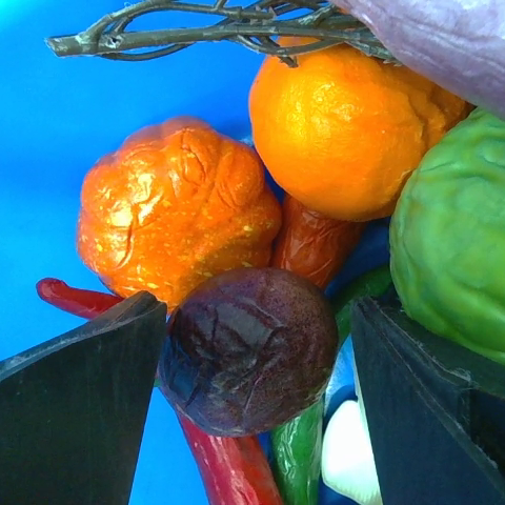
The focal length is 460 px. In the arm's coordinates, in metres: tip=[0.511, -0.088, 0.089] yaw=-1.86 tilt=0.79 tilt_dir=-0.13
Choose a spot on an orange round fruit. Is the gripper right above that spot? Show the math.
Orange round fruit: pixel (349, 115)
Going straight down, the gripper lands at: (256, 306)
Gap right in the image: about 0.029 m
Gap up in the image: about 0.058 m
Image right, in the arm's axes = (cos(yaw), sin(yaw)) = (cos(-1.86), sin(-1.86)) = (-0.285, -0.958)
Image up, in the arm's axes = (-sin(yaw), cos(yaw)) = (0.958, -0.285)
Move = gap right * image right + gap up * image up = 0.029 * (-0.285, -0.958) + 0.058 * (0.958, -0.285) = (0.047, -0.044) m
Goal = tip + move = (0.511, -0.088) + (0.047, -0.044) = (0.558, -0.132) m
Length of the move = sqrt(0.047^2 + (-0.044)^2) = 0.064 m
Lined up (within 0.02 m)? 0.064 >= 0.02, so no
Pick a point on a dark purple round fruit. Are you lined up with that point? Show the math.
Dark purple round fruit: pixel (249, 349)
Going straight down, the gripper lands at: (256, 306)
Gap right in the image: about 0.001 m
Gap up in the image: about -0.010 m
Image right, in the arm's axes = (cos(yaw), sin(yaw)) = (cos(-1.86), sin(-1.86)) = (-0.285, -0.958)
Image up, in the arm's axes = (-sin(yaw), cos(yaw)) = (0.958, -0.285)
Move = gap right * image right + gap up * image up = 0.001 * (-0.285, -0.958) + (-0.010) * (0.958, -0.285) = (-0.010, 0.002) m
Goal = tip + move = (0.511, -0.088) + (-0.010, 0.002) = (0.501, -0.086) m
Length of the move = sqrt((-0.010)^2 + 0.002^2) = 0.010 m
Lined up (within 0.02 m)? 0.010 < 0.02, so yes
